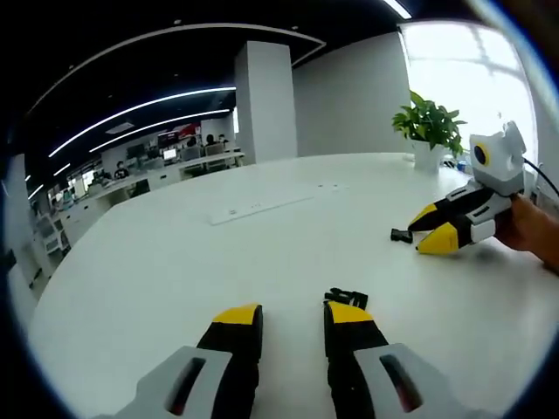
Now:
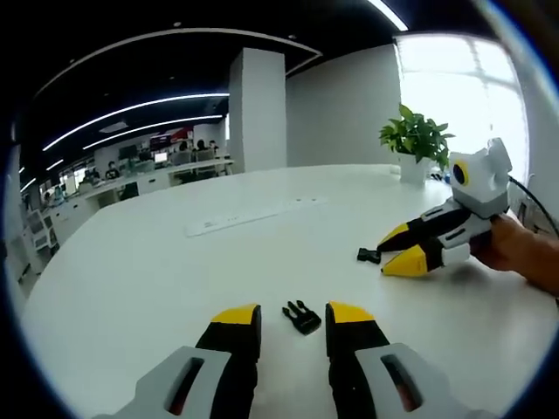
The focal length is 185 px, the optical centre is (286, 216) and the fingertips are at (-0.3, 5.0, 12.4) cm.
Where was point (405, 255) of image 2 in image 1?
[437, 232]
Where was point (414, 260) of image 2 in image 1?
[446, 237]
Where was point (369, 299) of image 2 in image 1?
[402, 280]
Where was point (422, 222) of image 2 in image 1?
[448, 201]
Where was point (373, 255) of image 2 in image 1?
[405, 235]
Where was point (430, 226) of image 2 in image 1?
[456, 206]
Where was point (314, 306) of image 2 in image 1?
[353, 289]
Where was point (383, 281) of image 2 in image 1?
[418, 260]
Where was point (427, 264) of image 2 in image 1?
[458, 240]
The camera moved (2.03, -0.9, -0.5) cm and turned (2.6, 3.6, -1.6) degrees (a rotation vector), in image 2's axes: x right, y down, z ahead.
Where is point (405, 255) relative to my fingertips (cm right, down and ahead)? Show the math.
Match in image 1: (437, 232)
Lens distortion: too large to triangulate
Depth by eye ≈ 15.3 cm
Right of the camera ≈ 11.8 cm
Down from the camera ≈ 3.8 cm
From the fingertips = (right, down, depth) - fingertips = (11.8, 3.8, 15.3) - (-0.3, 5.0, 12.4) = (12.1, -1.2, 2.9) cm
Would closing now pinch that exact spot? no
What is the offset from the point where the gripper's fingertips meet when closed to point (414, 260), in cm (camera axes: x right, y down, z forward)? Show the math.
Match in image 1: (446, 237)
Lens distortion: too large to triangulate
Depth by eye ≈ 14.2 cm
Right of the camera ≈ 12.2 cm
Down from the camera ≈ 4.2 cm
From the fingertips = (right, down, depth) - fingertips = (12.2, 4.2, 14.2) - (-0.3, 5.0, 12.4) = (12.5, -0.8, 1.8) cm
Would closing now pinch that exact spot? no
